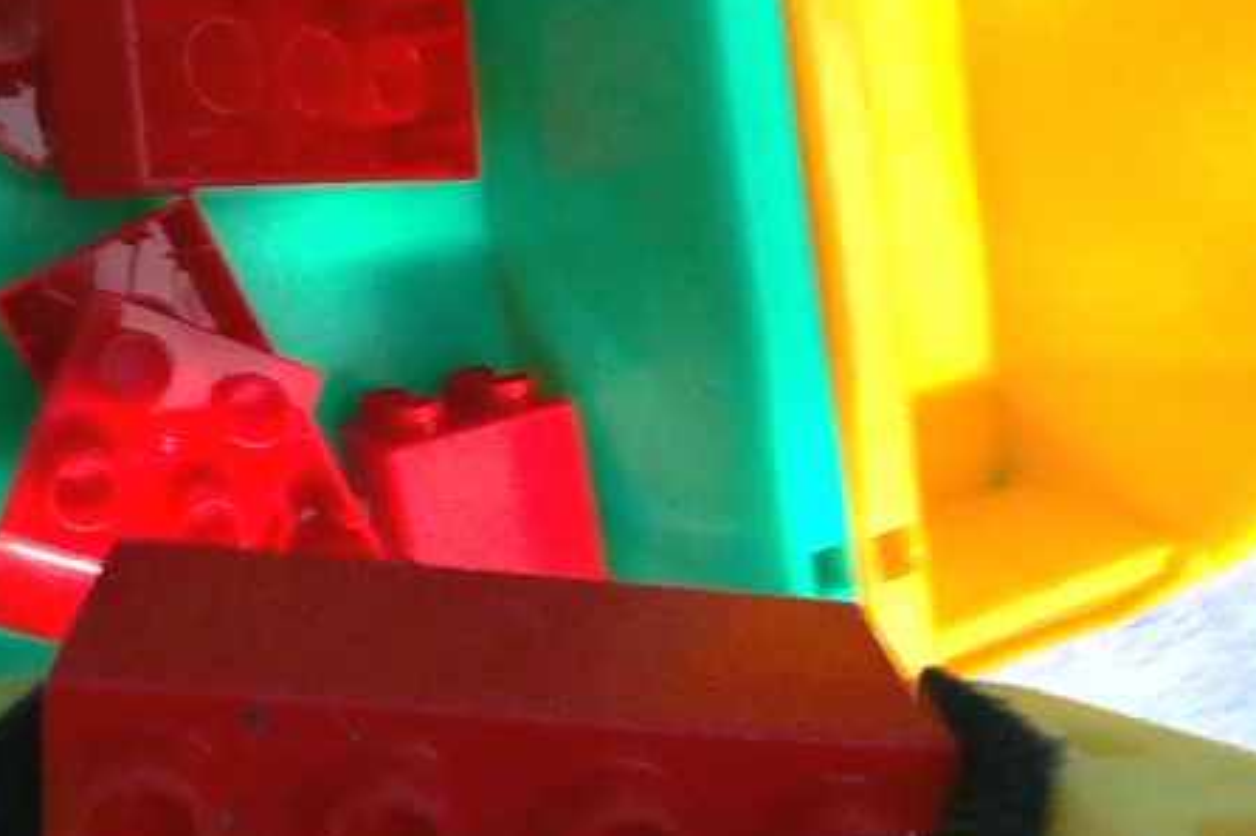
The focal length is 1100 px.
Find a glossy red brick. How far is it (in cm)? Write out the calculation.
Position in the image: (482, 744)
Edge pixels: (46, 778), (947, 778)
Span in pixels = 947 - 46 = 901 px
True span: about 6.6 cm
Depth = focal length * true span / span in pixels = 1100 * 6.6 / 901 = 8.1 cm
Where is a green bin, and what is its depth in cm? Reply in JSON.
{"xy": [623, 167], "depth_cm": 15.5}
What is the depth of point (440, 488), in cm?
16.6
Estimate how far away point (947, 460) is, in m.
0.25
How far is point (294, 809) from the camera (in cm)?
7.7
